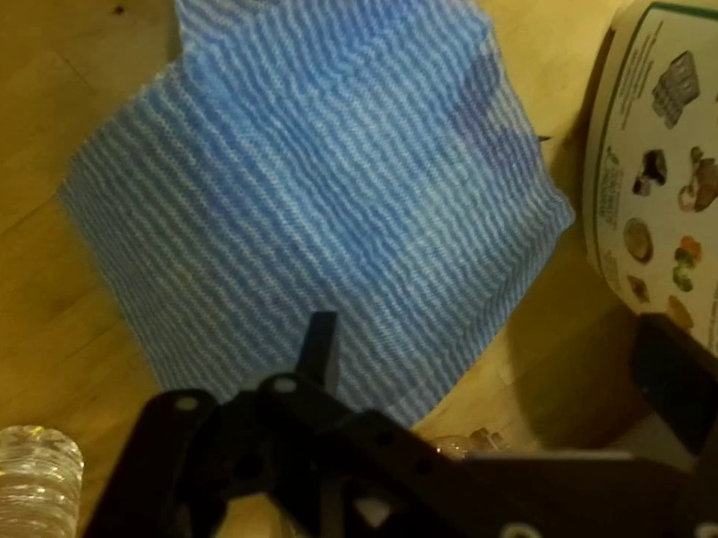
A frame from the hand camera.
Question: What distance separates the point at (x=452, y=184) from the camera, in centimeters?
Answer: 26.0cm.

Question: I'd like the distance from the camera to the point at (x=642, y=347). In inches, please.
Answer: 6.0in.

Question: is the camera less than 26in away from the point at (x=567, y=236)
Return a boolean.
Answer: True

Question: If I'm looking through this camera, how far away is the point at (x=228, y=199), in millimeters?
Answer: 211mm.

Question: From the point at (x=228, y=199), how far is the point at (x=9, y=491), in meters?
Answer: 0.201m.

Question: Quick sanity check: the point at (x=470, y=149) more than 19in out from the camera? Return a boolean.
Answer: False

